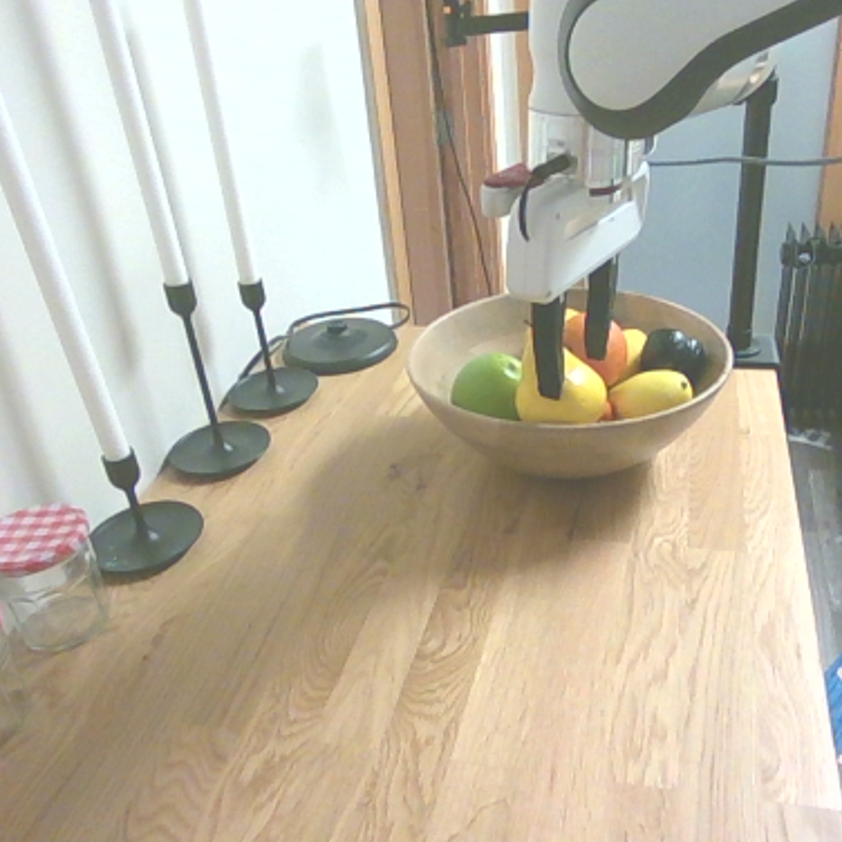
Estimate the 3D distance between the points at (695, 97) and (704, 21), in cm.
4.1
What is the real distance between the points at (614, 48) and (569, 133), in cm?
13.6
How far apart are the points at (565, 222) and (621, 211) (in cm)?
10.7
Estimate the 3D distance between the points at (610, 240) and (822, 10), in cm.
28.6
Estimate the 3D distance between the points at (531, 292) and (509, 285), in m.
0.018
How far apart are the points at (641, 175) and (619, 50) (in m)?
0.254
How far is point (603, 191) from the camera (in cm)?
66.7
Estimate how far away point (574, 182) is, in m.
0.651
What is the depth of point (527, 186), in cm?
60.8
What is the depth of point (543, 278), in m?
0.630
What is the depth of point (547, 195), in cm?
62.2
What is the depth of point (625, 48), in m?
0.496
